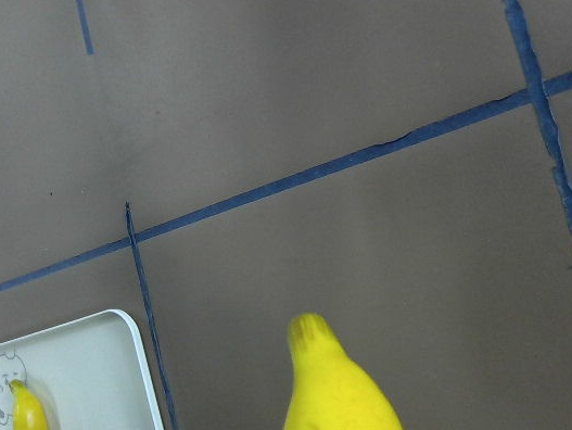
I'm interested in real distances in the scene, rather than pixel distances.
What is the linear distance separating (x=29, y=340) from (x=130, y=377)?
19.6cm

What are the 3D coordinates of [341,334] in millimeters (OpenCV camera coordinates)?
(44, 96, 399)

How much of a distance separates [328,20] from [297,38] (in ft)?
0.096

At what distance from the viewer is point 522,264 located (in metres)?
0.320

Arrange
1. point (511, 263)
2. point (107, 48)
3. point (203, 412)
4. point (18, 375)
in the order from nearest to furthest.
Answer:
1. point (511, 263)
2. point (203, 412)
3. point (107, 48)
4. point (18, 375)

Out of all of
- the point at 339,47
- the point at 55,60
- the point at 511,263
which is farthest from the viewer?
the point at 55,60

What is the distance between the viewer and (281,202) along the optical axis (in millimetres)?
424

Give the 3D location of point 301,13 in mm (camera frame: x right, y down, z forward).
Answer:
(12, -160, 403)

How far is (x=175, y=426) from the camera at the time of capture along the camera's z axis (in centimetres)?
51.3

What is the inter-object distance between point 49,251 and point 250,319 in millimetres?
313

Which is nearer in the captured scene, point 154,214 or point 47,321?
point 154,214

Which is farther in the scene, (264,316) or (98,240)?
(98,240)

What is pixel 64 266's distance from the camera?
606mm

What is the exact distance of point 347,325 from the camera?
0.395 m

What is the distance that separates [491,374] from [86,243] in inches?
17.65

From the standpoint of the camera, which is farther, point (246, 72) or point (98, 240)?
point (98, 240)

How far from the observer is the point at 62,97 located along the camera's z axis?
588 millimetres

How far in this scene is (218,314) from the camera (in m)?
0.472

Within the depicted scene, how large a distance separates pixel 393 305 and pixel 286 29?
0.775ft

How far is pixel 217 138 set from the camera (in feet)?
1.508

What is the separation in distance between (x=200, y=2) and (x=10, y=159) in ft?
1.186

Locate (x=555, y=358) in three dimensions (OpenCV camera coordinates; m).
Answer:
(0.171, 0.091, 0.312)

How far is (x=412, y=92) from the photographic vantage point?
356mm
